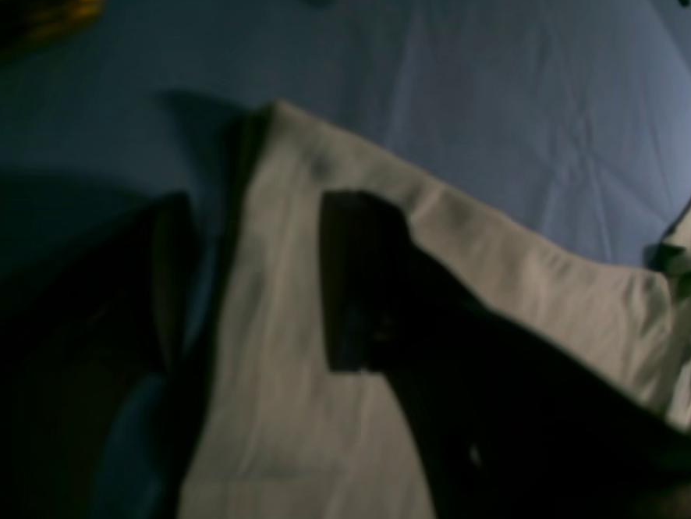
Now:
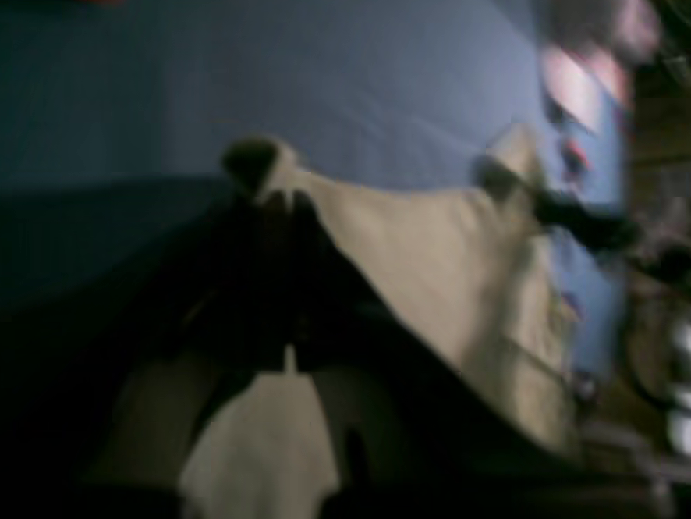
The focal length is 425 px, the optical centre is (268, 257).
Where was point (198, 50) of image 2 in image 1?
[428, 55]
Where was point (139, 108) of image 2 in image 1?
[366, 102]
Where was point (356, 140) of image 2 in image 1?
[545, 182]
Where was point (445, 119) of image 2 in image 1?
[632, 181]
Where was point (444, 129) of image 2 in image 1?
[630, 191]
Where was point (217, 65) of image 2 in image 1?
[440, 74]
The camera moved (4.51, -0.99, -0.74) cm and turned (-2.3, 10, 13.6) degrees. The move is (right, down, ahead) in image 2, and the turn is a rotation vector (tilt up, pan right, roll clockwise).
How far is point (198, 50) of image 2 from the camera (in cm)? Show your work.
Same point in image 1: (428, 55)
Lens distortion: small
With the camera's turn undone = (428, 55) rotated by (2.3, -10, -13.6) degrees = (299, 19)
Shift in x = 299 - 198 = 101 px
Pixels from centre = 299 - 268 = 31 px
Depth = (focal length * move right - pixels from centre * move ahead) / shift = (425 * 4.51 - 31 * (-0.74)) / 101 = (1916.75 - (-22.94)) / 101 = 1939.69 / 101 = 19.2 cm
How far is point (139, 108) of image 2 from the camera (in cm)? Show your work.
Same point in image 1: (366, 102)
Lens distortion: small
With the camera's turn undone = (366, 102) rotated by (2.3, -10, -13.6) degrees = (251, 75)
Shift in x = 251 - 139 = 112 px
Pixels from centre = 251 - 268 = -17 px
Depth = (focal length * move right - pixels from centre * move ahead) / shift = (425 * 4.51 - (-17) * (-0.74)) / 112 = (1916.75 - 12.58) / 112 = 1904.17 / 112 = 17.0 cm
